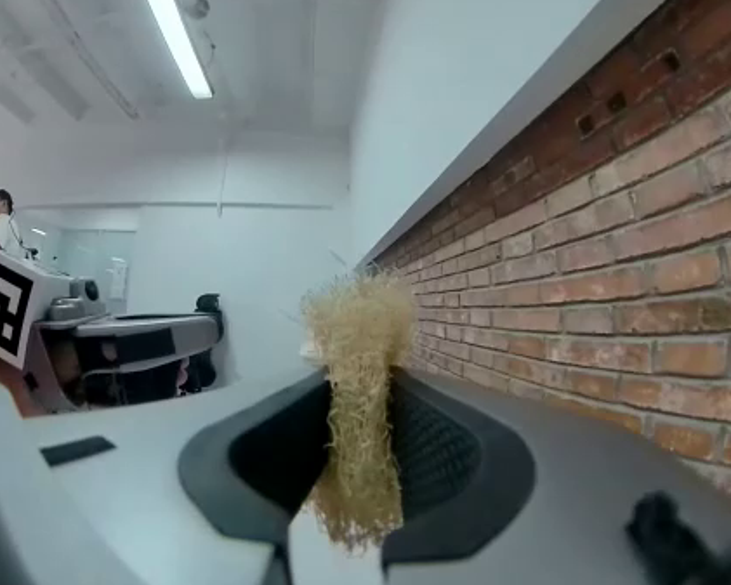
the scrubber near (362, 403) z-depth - 0.10 m
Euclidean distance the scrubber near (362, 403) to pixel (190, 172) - 3.36 m
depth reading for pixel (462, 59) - 0.47 m
